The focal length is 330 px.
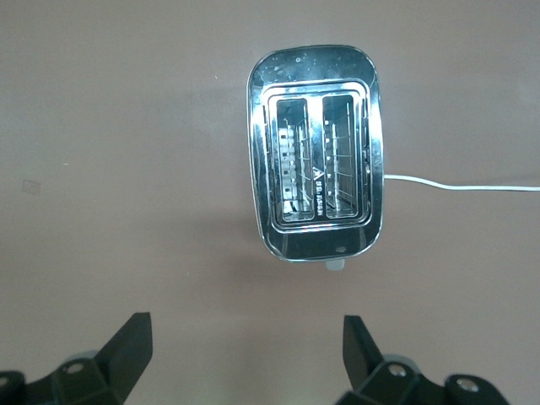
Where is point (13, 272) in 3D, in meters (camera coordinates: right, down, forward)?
(-0.460, 0.122, 0.576)

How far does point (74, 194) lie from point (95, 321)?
23.4cm

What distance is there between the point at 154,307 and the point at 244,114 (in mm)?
380

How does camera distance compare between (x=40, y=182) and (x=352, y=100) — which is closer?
(x=352, y=100)

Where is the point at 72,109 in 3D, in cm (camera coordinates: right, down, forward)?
(-33.1, -15.7, 53.6)

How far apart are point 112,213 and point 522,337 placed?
79.2 cm

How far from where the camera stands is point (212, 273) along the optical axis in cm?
58.4

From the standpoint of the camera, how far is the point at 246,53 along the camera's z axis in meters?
0.53

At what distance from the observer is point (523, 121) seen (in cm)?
55.3

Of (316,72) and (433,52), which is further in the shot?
(433,52)

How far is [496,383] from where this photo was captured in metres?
0.63

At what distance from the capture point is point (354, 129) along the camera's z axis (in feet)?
1.24

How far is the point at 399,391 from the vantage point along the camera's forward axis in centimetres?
9.6

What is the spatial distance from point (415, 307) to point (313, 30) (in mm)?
519

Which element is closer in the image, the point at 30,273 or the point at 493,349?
the point at 30,273

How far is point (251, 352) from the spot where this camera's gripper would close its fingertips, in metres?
0.50

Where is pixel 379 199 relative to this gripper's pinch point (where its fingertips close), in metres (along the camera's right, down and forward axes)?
(0.138, -0.065, 0.223)

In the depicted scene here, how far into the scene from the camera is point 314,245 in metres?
0.39

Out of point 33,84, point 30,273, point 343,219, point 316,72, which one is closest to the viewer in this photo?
point 316,72

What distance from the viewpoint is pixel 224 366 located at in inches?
24.15

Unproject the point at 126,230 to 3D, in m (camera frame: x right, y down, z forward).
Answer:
(-0.255, 0.047, 0.569)

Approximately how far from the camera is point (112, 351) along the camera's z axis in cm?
11.7

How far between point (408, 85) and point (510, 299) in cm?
43.8

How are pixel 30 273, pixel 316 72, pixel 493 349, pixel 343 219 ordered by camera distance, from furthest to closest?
1. pixel 493 349
2. pixel 30 273
3. pixel 343 219
4. pixel 316 72

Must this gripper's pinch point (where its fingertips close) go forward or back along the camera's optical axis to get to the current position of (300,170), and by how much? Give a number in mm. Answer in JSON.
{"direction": "forward", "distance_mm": 245}

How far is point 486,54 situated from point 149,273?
686mm

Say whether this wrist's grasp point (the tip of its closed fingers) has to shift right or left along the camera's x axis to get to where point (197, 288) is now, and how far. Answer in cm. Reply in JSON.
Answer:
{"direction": "left", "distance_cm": 12.5}
